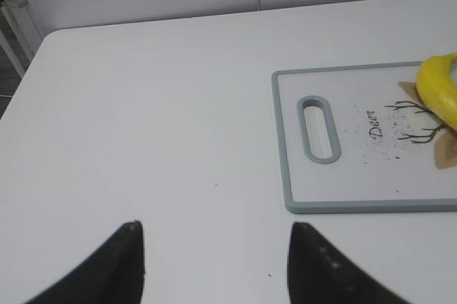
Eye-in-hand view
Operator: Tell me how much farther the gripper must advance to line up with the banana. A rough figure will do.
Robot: 0.34 m.
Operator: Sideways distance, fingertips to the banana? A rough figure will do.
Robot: Right 0.26 m.
